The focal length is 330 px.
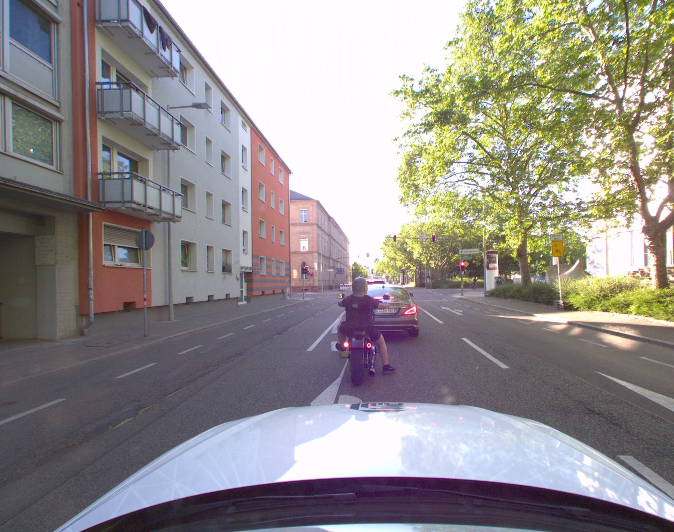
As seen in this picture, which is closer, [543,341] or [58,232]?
[543,341]

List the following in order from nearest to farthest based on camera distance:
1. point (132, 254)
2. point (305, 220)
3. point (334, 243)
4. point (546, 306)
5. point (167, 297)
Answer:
point (132, 254), point (167, 297), point (546, 306), point (305, 220), point (334, 243)

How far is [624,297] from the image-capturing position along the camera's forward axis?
10.6 metres

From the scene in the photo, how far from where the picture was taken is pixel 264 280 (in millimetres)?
25252

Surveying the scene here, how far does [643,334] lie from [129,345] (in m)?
13.6

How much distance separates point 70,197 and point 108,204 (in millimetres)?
1760

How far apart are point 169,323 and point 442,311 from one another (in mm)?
11732

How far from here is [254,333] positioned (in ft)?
35.1

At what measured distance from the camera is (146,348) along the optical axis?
29.7 ft

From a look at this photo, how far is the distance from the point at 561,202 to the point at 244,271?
21.0 meters

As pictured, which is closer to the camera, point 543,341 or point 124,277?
point 543,341

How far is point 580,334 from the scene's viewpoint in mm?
8243

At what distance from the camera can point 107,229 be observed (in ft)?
38.5

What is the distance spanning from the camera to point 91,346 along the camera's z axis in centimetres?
910

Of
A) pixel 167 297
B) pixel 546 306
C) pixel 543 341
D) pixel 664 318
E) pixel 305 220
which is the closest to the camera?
pixel 543 341

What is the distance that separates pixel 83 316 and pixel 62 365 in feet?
12.0

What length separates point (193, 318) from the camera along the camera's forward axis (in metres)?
14.7

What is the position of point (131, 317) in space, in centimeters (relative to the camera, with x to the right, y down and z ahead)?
(-717, 184, 1239)

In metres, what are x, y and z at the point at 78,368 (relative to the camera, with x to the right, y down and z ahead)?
(-5.07, 2.04, 7.02)

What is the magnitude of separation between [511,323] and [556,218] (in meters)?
13.1

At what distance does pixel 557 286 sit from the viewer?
14622 mm

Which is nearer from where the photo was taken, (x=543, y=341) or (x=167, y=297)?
(x=543, y=341)

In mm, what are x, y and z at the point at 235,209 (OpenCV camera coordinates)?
(-5997, -3332, 20736)
